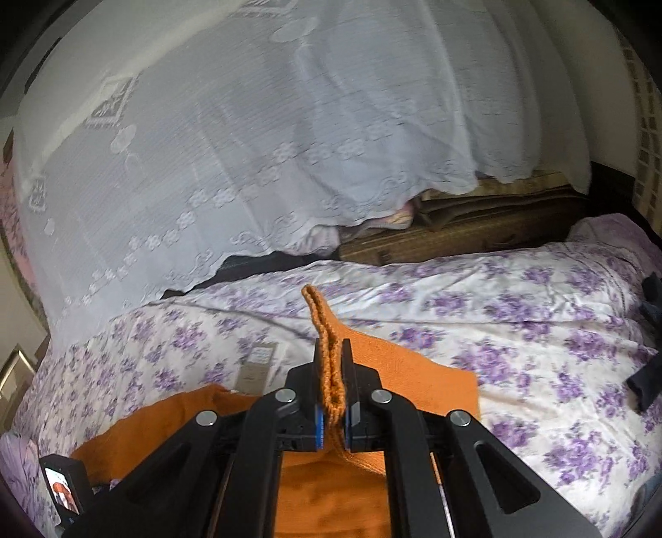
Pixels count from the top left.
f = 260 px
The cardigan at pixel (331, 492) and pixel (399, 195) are 470 mm apart.
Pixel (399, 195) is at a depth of 452 mm.
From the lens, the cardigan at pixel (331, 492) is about 175 mm away.
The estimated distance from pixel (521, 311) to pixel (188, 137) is 659 mm.
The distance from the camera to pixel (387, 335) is 311 mm.
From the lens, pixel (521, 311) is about 253 mm away.
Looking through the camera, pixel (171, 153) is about 418 mm away.
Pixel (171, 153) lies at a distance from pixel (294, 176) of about 290 mm.
